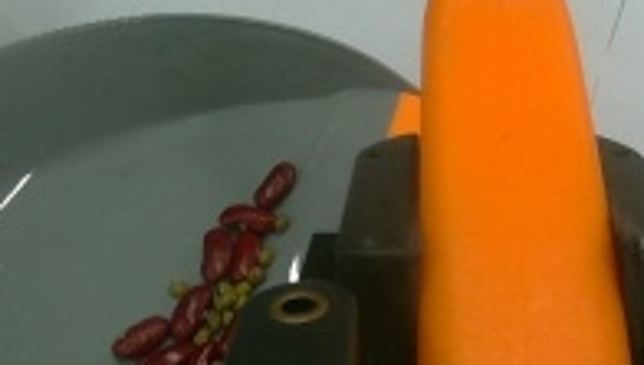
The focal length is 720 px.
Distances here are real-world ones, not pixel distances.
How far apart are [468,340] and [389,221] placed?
0.02 metres

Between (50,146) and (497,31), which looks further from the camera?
(50,146)

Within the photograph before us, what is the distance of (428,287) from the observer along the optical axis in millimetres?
80

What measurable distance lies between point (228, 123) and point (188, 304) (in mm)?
65

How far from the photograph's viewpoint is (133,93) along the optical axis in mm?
242

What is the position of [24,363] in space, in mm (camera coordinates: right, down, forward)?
(-80, 49, 212)

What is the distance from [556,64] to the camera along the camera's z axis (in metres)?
0.10

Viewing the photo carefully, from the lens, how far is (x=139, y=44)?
0.23 metres

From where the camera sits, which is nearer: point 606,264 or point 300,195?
point 606,264

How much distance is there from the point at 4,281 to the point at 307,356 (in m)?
0.19

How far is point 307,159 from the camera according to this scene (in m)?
0.23

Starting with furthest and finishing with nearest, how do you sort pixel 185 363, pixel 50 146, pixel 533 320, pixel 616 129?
pixel 50 146 > pixel 616 129 > pixel 185 363 > pixel 533 320

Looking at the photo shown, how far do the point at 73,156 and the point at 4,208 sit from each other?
0.085 ft

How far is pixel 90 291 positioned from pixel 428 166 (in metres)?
0.16

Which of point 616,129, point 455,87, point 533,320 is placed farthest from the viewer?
point 616,129

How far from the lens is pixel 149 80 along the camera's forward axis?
0.788ft

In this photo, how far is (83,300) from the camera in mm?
220

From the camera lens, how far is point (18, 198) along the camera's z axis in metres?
0.24

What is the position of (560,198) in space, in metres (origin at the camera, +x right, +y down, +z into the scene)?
(0.029, 0.002, 0.083)

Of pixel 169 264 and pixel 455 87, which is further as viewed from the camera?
pixel 169 264

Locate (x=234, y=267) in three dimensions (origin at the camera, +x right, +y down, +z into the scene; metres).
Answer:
(-0.024, 0.025, 0.215)

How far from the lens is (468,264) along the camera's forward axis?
0.08 metres
